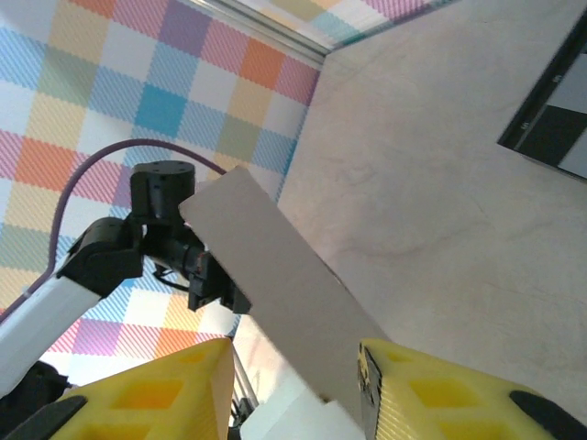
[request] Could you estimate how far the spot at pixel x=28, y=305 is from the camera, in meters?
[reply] 0.394 m
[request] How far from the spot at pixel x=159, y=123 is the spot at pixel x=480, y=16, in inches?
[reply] 23.7 in
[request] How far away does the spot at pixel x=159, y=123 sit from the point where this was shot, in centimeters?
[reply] 75.6 cm
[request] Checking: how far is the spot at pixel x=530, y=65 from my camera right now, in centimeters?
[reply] 34.8 cm
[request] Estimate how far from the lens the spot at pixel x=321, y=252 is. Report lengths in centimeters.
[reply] 60.9 cm
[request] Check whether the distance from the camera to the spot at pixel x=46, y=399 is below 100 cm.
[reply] yes
